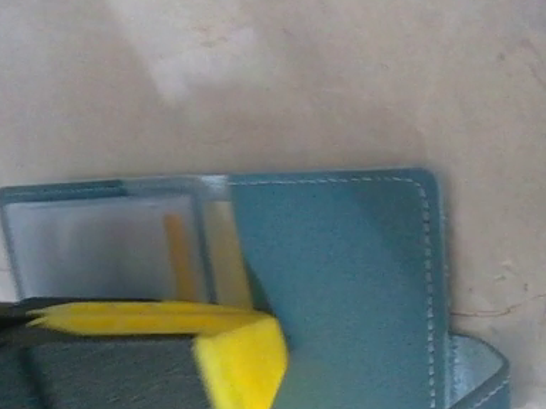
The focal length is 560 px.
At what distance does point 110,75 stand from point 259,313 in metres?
0.089

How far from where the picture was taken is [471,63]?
121 mm

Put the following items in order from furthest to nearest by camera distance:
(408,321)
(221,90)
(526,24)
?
(221,90), (408,321), (526,24)

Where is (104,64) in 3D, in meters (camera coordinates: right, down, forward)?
(-0.054, -0.045, 0.182)

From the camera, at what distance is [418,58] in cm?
12.7

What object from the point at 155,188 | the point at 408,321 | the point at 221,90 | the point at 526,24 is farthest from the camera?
the point at 155,188

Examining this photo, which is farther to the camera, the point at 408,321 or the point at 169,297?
the point at 169,297

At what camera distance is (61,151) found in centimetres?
20.3

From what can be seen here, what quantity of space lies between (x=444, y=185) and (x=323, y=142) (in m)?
0.033

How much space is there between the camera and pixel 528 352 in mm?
126

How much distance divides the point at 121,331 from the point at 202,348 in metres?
0.019

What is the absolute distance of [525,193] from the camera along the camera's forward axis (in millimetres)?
120

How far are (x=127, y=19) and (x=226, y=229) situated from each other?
7.1cm

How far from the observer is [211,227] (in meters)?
0.171

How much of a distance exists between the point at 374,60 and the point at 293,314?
0.072 m

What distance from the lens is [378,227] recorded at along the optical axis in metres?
0.139

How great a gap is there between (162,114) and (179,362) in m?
0.081

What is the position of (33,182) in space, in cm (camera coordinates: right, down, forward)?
(-9.2, -0.8, 21.6)

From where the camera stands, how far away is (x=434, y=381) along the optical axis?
5.38 inches

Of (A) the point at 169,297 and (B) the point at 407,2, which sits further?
(A) the point at 169,297

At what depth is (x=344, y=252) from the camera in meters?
0.145

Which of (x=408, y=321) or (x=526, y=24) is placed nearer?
(x=526, y=24)

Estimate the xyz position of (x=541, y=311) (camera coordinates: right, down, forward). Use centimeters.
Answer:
(6.0, 2.4, 12.2)
